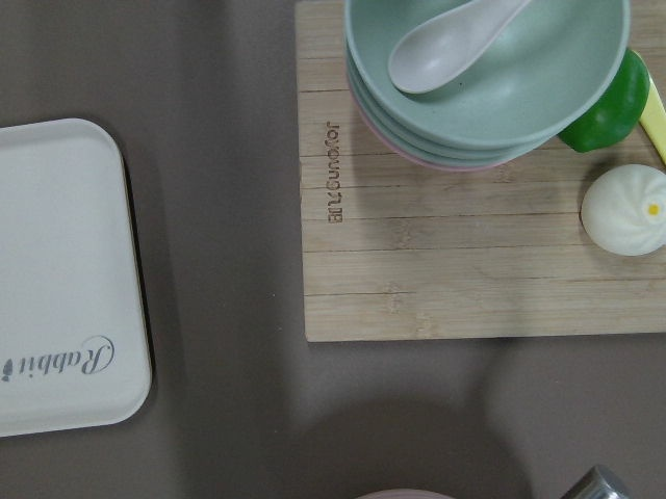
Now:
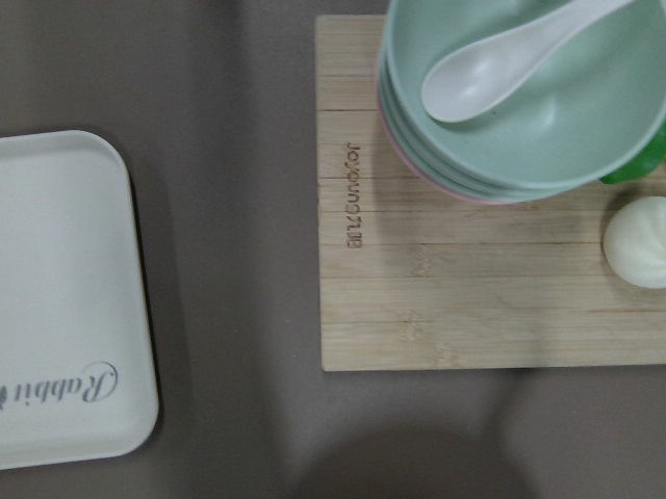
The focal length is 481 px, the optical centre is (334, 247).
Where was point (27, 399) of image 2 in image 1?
[31, 372]
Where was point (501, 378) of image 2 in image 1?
[483, 349]
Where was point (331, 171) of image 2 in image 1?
[312, 149]
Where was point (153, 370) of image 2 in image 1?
[147, 343]
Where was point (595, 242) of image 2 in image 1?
[573, 212]
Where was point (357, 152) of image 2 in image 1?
[336, 130]
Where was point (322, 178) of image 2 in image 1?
[303, 156]
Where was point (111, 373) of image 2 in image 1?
[108, 347]
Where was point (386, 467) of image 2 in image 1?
[372, 437]
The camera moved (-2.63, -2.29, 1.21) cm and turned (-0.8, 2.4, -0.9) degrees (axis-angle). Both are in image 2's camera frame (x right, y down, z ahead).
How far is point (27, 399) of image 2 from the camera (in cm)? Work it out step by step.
Match in image 1: (31, 372)
Lens distortion: small
With the camera's turn undone = (31, 372) rotated by (0.8, -2.4, 0.9) degrees = (1, 363)
Parallax in y = 363 - 399 = -36 px
Pixels from centre = 363 - 247 = 116 px
Depth = (focal length × move down - pixels from centre × move ahead) / parallax = (481 × (-2.29) - 116 × 1.21) / (-36) = (-1101.49 - 140.36) / (-36) = -1241.85 / (-36) = 34.5 cm
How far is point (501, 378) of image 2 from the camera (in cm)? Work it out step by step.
Match in image 1: (483, 349)
Lens distortion: small
With the camera's turn undone = (483, 349) rotated by (0.8, -2.4, 0.9) degrees = (459, 343)
Parallax in x = 459 - 501 = -42 px
Pixels from centre = 459 - 334 = 125 px
Depth = (focal length × move right - pixels from centre × move ahead) / parallax = (481 × (-2.63) - 125 × 1.21) / (-42) = (-1265.03 - 151.25) / (-42) = -1416.28 / (-42) = 33.7 cm
